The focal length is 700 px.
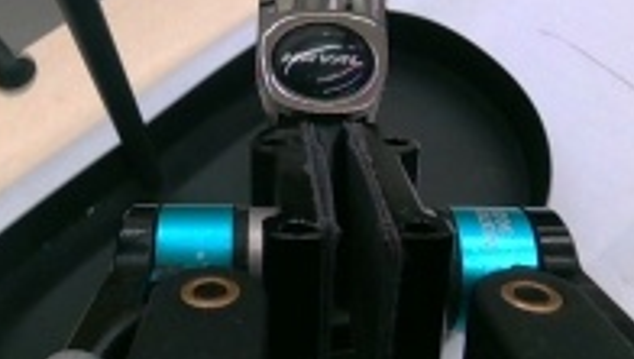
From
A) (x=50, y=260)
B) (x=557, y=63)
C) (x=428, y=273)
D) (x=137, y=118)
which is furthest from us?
(x=557, y=63)

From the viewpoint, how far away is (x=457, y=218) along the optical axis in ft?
0.296

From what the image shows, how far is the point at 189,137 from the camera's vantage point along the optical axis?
33.5 centimetres

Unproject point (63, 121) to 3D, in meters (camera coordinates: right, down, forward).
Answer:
(-0.137, -0.031, 0.368)

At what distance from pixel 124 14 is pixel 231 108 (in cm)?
11.2

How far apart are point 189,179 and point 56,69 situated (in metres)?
0.120

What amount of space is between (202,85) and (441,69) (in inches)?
4.67

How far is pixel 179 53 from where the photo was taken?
38.6cm

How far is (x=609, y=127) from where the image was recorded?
342 mm

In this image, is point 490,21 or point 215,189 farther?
point 490,21

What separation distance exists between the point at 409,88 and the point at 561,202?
8.8cm

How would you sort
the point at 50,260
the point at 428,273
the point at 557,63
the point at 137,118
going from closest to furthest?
the point at 428,273 → the point at 137,118 → the point at 50,260 → the point at 557,63

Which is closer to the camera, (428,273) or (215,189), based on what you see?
(428,273)

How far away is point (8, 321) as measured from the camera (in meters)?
0.299

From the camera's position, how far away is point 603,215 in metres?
0.323

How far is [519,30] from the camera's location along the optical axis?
369mm

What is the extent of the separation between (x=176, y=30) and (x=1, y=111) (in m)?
0.107

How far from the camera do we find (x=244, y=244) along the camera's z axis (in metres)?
0.086

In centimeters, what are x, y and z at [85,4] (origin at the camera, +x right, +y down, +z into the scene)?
(-6.8, -5.1, 19.9)

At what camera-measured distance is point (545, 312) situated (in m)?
0.072

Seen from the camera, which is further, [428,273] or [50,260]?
[50,260]

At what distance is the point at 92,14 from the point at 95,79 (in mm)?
35

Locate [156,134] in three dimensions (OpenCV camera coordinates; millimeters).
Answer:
(-75, -21, 320)
